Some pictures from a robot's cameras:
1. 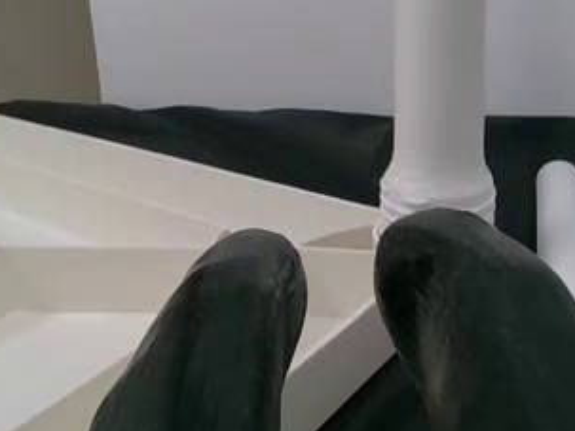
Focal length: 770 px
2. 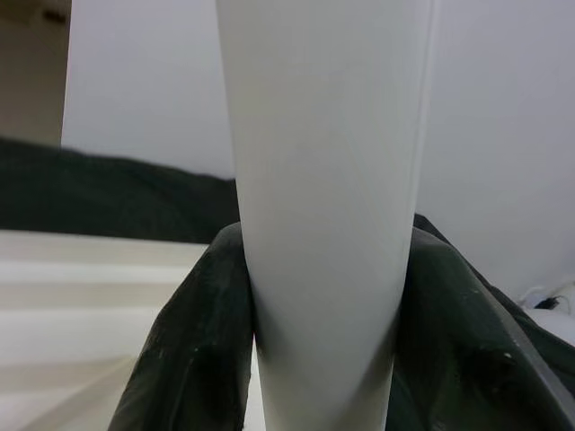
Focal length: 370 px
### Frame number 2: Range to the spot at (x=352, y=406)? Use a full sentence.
Along the camera's viewing axis, the spot at (x=352, y=406) is 2.9in out.

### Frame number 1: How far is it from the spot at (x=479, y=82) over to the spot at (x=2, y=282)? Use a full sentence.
In the real scene, the spot at (x=479, y=82) and the spot at (x=2, y=282) are separated by 8.5in, point to point.

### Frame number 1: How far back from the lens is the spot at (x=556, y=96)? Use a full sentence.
The camera is separated from the spot at (x=556, y=96) by 21.5in.

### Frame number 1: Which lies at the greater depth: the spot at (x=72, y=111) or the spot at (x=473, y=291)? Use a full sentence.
From the camera's viewpoint, the farther of the spot at (x=72, y=111) and the spot at (x=473, y=291) is the spot at (x=72, y=111).

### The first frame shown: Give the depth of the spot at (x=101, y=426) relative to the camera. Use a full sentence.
The spot at (x=101, y=426) is at a depth of 2.6in.

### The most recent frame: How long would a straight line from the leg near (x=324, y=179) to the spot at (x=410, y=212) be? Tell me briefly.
Straight-line distance, the leg near (x=324, y=179) to the spot at (x=410, y=212): 0.7in.

